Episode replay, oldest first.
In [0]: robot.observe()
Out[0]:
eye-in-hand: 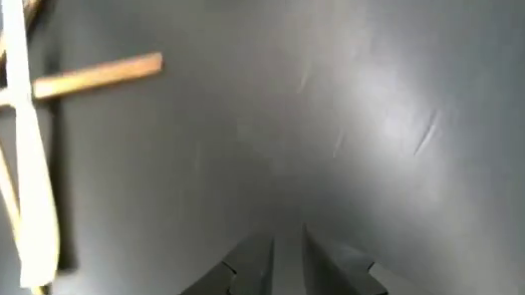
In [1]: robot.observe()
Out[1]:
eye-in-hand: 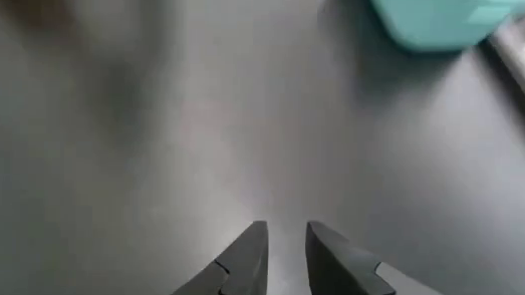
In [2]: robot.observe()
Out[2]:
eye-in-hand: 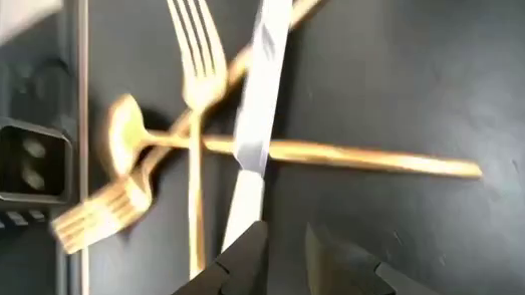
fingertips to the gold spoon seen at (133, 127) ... 107 mm.
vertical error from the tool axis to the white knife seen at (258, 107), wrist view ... 36 mm up.
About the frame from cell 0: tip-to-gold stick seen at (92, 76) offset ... 119 mm left; 44 mm up; 127 mm forward.
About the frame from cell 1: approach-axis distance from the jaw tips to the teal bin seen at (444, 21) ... 249 mm.
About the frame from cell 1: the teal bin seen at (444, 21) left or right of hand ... Right.
